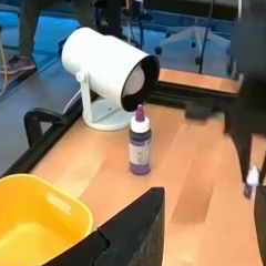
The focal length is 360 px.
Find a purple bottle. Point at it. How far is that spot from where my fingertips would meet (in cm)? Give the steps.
Where the fingertips would meet: pixel (213, 204), depth ~ 11.0 cm
Purple bottle: pixel (140, 143), depth ~ 55.2 cm
Forward = object depth - fingertip depth = 55.2 - 11.0 = 44.2 cm
Right of the fingertips ~ -7.2 cm
Down from the fingertips ~ -1.6 cm
Distance = sqrt(forward**2 + right**2 + down**2) = sqrt(44.2**2 + (-7.2)**2 + (-1.6)**2) = 44.8 cm
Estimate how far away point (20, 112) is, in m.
2.400
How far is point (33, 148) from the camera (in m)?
0.610
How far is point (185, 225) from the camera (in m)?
0.510
